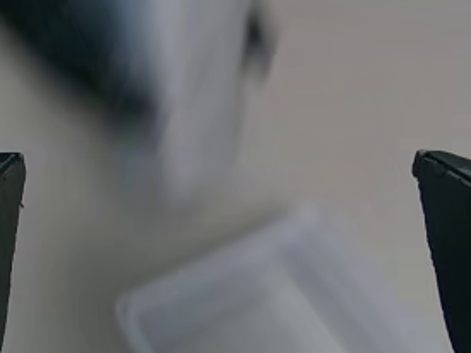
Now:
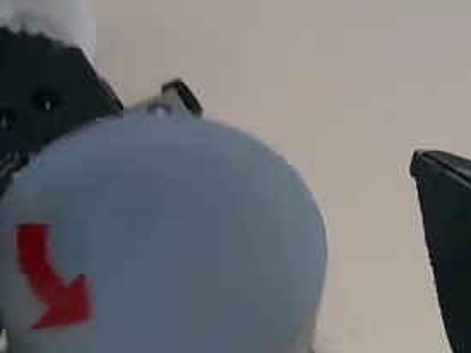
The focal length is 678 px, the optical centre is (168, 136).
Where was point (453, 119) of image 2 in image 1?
[414, 19]
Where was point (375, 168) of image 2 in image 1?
[345, 65]
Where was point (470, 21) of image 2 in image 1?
out of view
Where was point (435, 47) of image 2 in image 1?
out of view
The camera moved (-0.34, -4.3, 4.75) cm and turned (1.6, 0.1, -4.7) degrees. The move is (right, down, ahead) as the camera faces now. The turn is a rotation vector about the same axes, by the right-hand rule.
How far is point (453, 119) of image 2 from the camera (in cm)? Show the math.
Same point in image 1: (414, 19)
Lens distortion: small
With the camera's turn undone = (414, 19) rotated by (-1.6, -0.1, 4.7) degrees = (420, 59)
Parallax in y = 59 - 119 = -60 px
Pixels from centre = 59 - 136 = -77 px
Depth = (focal length × move down - pixels from centre × move ahead) / parallax = (678 × (-4.3) - (-77) × 4.75) / (-60) = (-2915.4 - (-365.75)) / (-60) = -2549.65 / (-60) = 42.5 cm
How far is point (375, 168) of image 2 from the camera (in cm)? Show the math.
Same point in image 1: (345, 65)
Lens distortion: small
With the camera's turn undone = (345, 65) rotated by (-1.6, -0.1, 4.7) degrees = (348, 99)
Parallax in y = 99 - 168 = -69 px
Pixels from centre = 99 - 136 = -37 px
Depth = (focal length × move down - pixels from centre × move ahead) / parallax = (678 × (-4.3) - (-37) × 4.75) / (-69) = (-2915.4 - (-175.75)) / (-69) = -2739.65 / (-69) = 39.7 cm
